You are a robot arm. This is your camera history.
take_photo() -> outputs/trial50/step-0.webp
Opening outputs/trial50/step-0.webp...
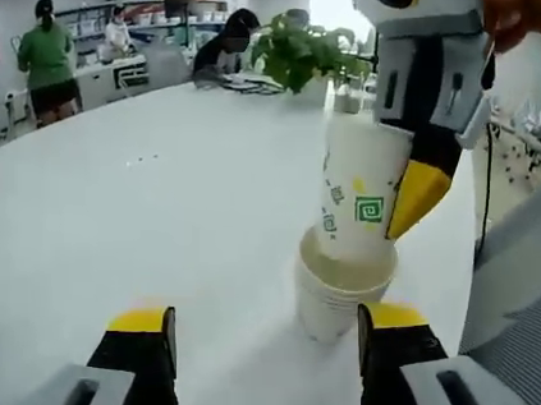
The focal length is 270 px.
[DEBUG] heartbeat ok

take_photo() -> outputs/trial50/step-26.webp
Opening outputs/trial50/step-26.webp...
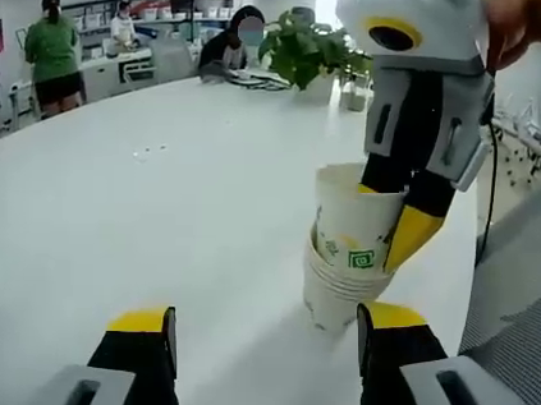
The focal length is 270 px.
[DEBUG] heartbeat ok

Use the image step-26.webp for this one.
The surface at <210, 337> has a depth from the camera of 0.23m.
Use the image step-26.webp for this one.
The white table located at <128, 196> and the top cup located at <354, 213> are 0.36m apart.
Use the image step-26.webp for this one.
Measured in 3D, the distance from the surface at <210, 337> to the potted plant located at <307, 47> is 0.77m.
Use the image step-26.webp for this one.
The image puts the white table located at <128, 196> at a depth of 0.39m.
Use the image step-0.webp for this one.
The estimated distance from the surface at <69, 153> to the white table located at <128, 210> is 0.34m.
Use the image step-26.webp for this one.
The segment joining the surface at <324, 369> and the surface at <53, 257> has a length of 0.35m.
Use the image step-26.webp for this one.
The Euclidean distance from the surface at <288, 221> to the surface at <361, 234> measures 0.21m.
